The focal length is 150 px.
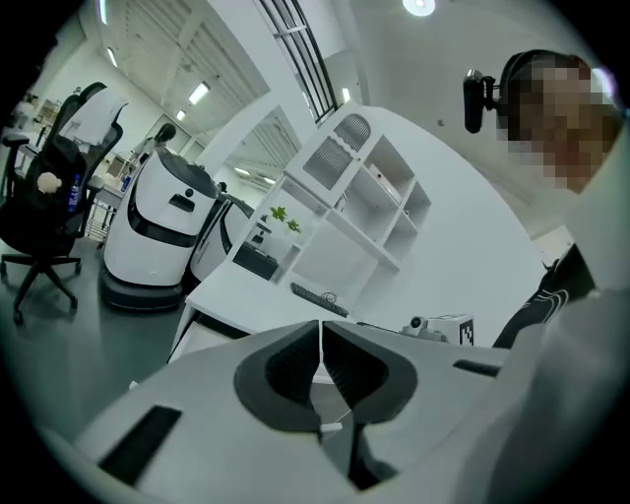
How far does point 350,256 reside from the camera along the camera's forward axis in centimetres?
117.6

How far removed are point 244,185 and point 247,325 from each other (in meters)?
5.387

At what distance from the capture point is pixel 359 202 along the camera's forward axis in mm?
1059

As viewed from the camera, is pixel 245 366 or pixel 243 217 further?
pixel 243 217

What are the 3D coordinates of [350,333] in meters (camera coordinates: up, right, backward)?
(-0.050, 0.021, -0.082)

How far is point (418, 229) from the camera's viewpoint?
1005mm

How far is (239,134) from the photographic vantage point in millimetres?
1296

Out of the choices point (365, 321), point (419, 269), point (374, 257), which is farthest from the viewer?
point (374, 257)

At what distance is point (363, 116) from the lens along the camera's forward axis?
68.8cm

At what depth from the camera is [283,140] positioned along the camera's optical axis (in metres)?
2.431

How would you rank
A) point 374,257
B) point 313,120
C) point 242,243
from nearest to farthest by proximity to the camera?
point 242,243 < point 374,257 < point 313,120

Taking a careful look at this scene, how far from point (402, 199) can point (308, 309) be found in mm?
913

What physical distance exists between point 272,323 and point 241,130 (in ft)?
6.335

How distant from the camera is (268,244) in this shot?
156.2 cm

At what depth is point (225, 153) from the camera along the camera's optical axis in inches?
50.56

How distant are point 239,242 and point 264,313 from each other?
34.7 centimetres

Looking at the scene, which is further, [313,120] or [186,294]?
[313,120]

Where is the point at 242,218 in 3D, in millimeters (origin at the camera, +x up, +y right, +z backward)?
(290, -656, -1219)

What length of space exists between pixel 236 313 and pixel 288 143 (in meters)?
3.065

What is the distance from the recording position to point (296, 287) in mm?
897

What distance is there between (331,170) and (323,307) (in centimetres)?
79.6

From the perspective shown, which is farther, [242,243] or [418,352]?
[242,243]

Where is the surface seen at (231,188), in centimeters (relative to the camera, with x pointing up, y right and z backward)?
(212.7, -289.7, -445.2)
